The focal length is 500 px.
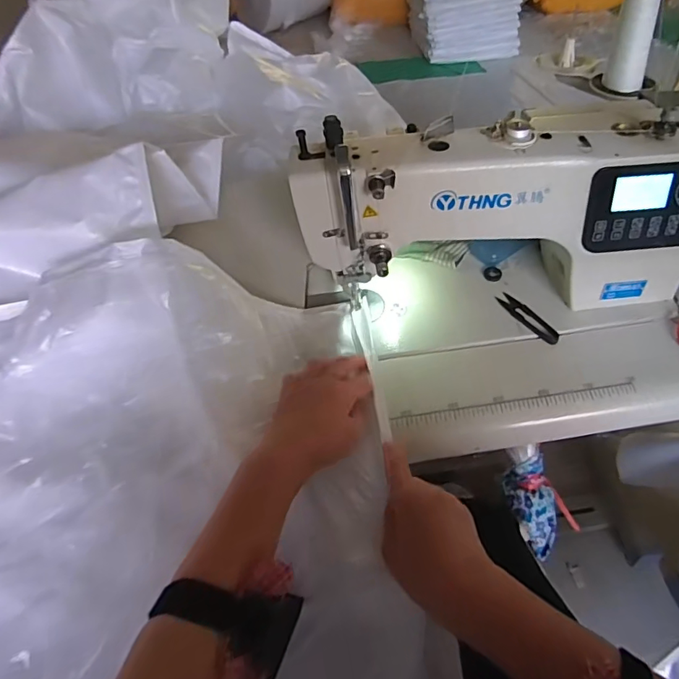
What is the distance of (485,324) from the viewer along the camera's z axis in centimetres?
61.2

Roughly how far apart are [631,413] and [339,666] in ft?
1.196

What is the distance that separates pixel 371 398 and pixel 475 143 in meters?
0.289

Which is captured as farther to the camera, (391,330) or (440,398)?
(391,330)

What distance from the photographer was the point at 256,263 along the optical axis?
29.15 inches

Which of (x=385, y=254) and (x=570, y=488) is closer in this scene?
(x=385, y=254)

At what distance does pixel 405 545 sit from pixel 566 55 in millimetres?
937

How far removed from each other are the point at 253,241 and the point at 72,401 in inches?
12.00

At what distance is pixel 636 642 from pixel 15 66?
1.735 metres

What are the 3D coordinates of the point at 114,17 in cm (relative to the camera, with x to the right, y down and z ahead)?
(-52.7, -77.5, 117.3)

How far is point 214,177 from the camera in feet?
2.527

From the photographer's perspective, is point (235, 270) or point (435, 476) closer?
point (235, 270)

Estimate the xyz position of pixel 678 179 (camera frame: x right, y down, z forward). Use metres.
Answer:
(0.354, -0.165, 0.442)

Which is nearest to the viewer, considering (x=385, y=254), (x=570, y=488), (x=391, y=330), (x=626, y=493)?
(x=385, y=254)

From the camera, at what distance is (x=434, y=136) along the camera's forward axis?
48.0cm

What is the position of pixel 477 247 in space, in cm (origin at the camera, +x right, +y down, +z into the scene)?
(20.0, -13.3, 67.0)

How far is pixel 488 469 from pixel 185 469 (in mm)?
789

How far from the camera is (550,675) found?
14.24 inches

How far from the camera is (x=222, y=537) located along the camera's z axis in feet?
1.372

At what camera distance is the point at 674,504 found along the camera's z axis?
40.12 inches

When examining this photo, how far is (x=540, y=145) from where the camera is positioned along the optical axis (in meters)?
0.458

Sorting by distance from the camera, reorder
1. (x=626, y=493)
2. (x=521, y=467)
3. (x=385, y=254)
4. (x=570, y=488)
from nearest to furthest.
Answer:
(x=385, y=254), (x=521, y=467), (x=626, y=493), (x=570, y=488)

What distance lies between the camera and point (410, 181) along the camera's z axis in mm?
457
